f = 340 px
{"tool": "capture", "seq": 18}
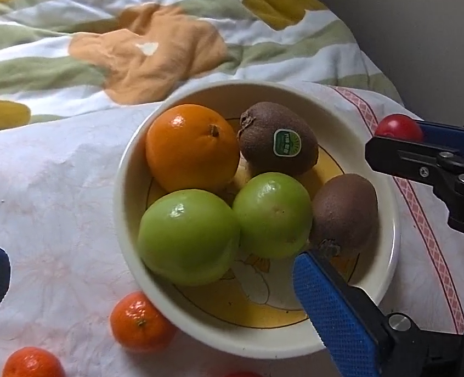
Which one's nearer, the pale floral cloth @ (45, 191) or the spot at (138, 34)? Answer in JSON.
{"answer": "pale floral cloth @ (45, 191)"}

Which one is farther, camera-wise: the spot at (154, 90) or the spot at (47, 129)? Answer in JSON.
{"answer": "spot at (154, 90)"}

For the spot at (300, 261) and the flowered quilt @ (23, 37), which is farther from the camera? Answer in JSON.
{"answer": "flowered quilt @ (23, 37)"}

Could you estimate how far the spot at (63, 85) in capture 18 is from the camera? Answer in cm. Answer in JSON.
{"answer_cm": 46.8}

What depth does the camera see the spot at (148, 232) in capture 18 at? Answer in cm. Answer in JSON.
{"answer_cm": 17.0}

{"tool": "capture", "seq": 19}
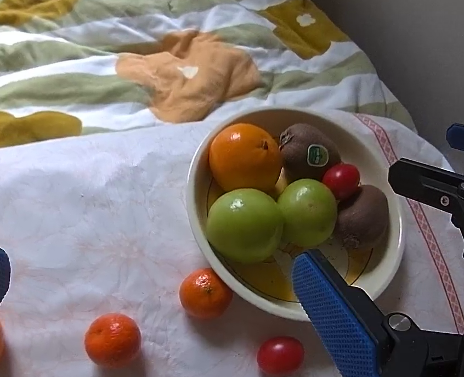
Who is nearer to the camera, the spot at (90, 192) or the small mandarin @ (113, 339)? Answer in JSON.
{"answer": "small mandarin @ (113, 339)"}

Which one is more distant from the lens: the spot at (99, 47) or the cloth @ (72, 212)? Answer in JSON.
{"answer": "spot at (99, 47)"}

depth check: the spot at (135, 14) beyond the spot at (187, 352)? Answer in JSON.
{"answer": true}

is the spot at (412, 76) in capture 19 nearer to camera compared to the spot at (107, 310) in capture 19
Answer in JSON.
{"answer": false}

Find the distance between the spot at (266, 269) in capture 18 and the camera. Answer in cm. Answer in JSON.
{"answer_cm": 22.0}

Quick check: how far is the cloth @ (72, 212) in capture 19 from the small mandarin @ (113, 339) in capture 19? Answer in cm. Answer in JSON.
{"answer_cm": 11.9}

